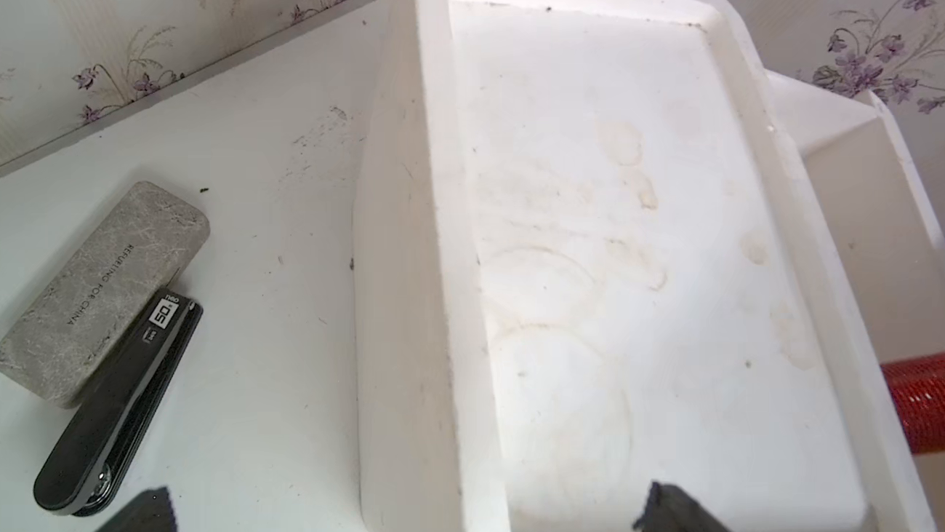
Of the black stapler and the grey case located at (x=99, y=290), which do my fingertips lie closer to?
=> The black stapler
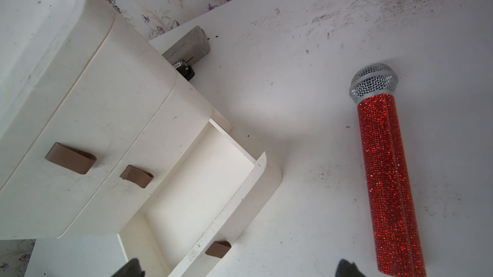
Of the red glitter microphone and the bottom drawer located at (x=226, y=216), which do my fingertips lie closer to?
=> The bottom drawer
